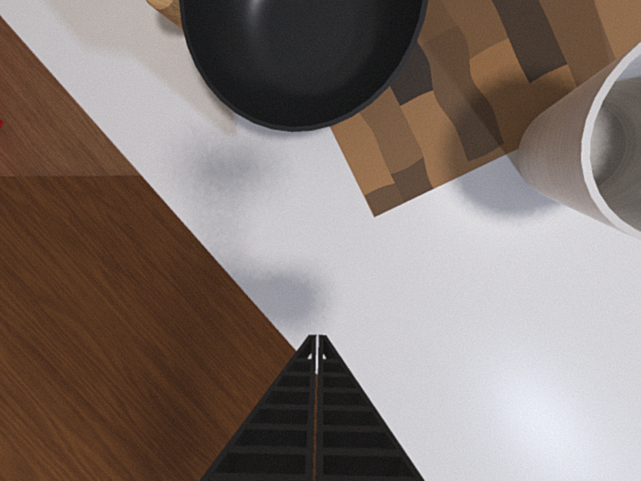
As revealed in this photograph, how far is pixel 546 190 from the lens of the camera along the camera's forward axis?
0.595 ft

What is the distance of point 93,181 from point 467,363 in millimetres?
812

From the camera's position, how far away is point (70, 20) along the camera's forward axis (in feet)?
0.808

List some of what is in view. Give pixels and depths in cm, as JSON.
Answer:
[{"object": "bowl", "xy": [300, 55], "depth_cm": 21.8}, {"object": "cup", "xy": [612, 147], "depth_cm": 19.8}]

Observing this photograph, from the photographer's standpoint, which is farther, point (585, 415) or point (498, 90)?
point (585, 415)

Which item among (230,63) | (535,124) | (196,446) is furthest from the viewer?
(196,446)

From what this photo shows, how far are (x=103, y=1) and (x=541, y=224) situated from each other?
362 millimetres

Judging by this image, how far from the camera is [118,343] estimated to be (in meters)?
0.512

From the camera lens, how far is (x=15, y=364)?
39.3cm

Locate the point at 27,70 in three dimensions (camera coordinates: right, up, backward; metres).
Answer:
(-1.026, 0.593, -1.098)

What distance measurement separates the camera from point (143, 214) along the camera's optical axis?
0.768m

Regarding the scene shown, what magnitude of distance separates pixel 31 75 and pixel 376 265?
1483 millimetres

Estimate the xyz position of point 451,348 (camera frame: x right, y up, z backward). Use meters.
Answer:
(0.103, -0.085, -0.247)

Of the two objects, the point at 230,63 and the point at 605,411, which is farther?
the point at 605,411

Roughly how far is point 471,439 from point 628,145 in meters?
0.242

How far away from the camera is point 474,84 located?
0.680ft

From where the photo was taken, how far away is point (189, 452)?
1.592 ft

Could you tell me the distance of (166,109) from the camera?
0.247 m
